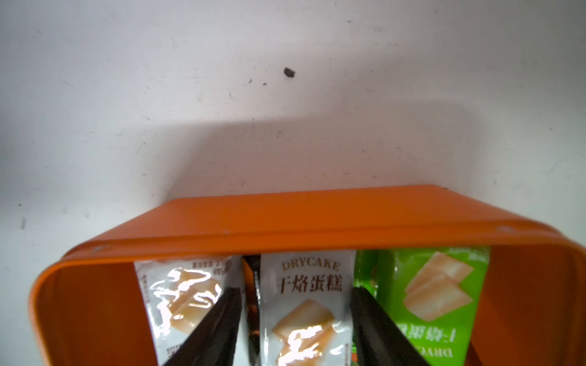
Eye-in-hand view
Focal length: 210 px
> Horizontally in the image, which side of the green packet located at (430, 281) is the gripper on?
left
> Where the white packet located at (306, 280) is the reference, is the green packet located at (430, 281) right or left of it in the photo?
right
